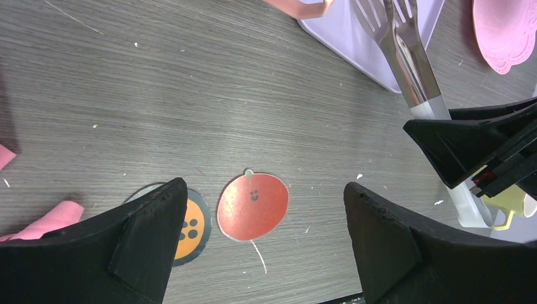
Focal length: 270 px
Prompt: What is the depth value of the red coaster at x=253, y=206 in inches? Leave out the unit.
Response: 11.9

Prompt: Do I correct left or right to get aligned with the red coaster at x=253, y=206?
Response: left

